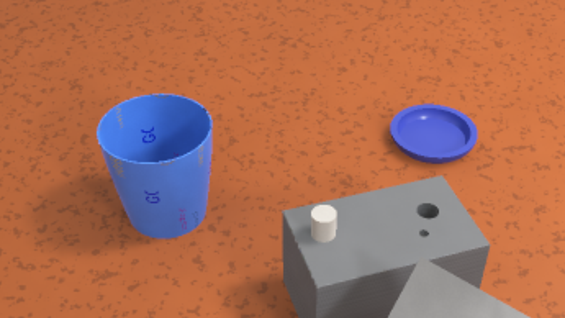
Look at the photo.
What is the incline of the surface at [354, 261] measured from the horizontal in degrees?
0°
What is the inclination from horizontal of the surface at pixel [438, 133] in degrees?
0°
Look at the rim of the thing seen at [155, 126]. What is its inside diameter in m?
0.06 m
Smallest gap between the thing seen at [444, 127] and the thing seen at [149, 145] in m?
0.14 m
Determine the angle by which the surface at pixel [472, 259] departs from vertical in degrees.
0°
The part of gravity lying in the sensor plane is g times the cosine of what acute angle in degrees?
40°
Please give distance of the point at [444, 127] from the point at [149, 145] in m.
0.21 m
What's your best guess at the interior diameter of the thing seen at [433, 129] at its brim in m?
0.05 m
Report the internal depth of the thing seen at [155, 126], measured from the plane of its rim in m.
0.06 m
